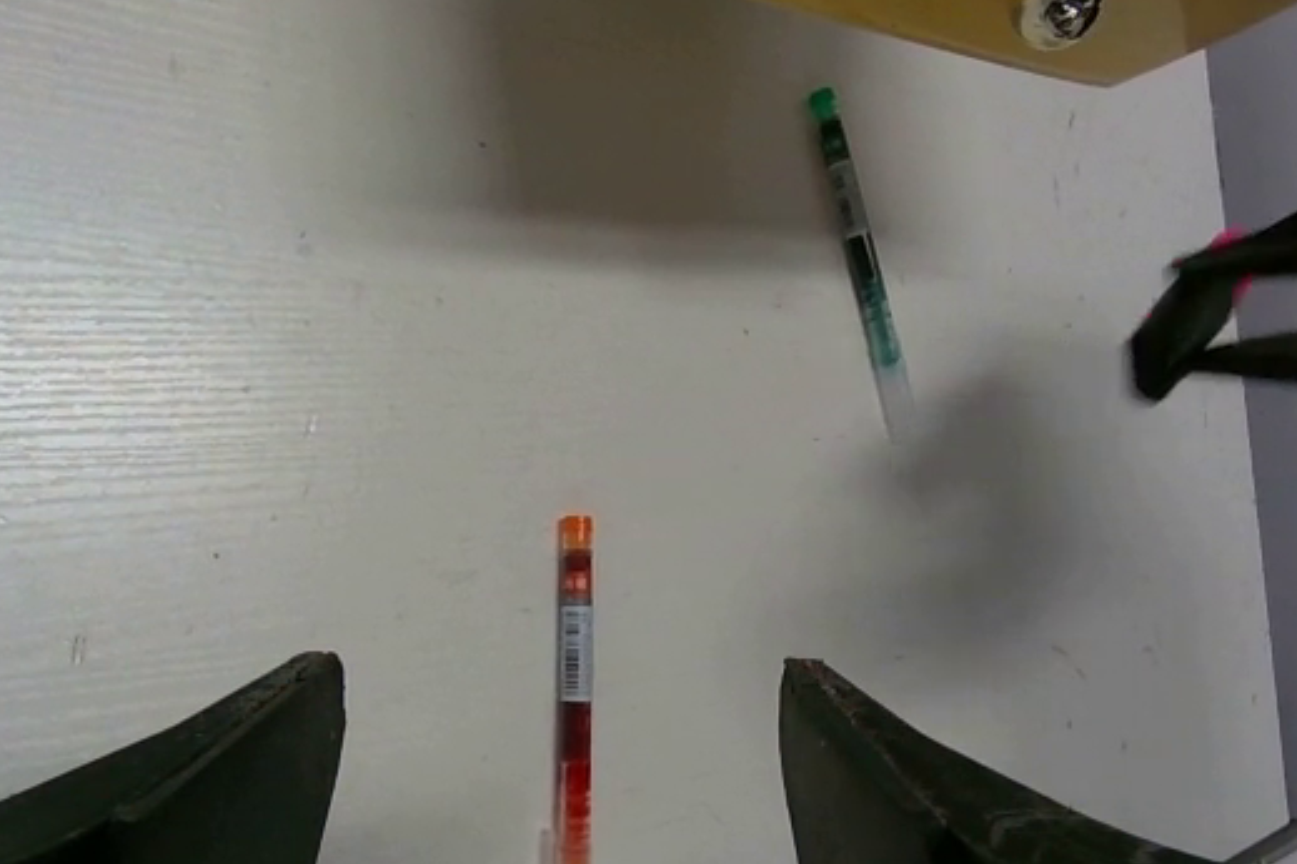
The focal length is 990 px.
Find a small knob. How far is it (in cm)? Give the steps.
Location: (1057, 6)
Edge pixels: (1015, 5), (1102, 5)
Size in the image = 1102 − 1015 = 87 px
True size ≈ 2.1 cm
Depth = focal length × true size / size in the image = 990 × 2.1 / 87 = 23.9 cm
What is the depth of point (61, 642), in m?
0.23
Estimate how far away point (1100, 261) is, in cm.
50.5
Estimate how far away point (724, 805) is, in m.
0.34
